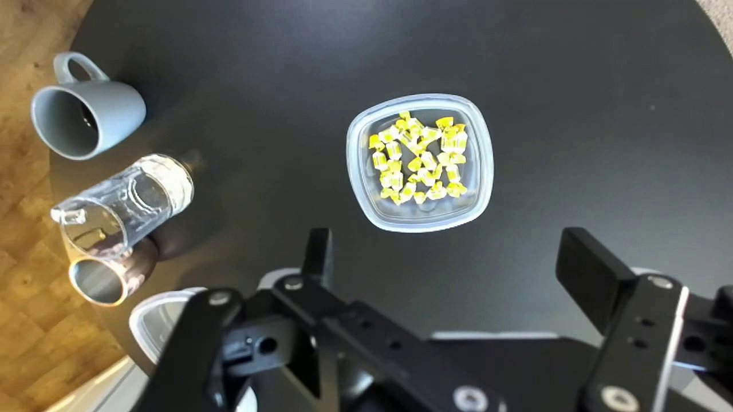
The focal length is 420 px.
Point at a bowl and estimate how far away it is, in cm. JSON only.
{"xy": [426, 216], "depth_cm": 59.5}
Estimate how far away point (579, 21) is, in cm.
47.4
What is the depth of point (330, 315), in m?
0.096
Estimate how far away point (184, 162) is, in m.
0.626
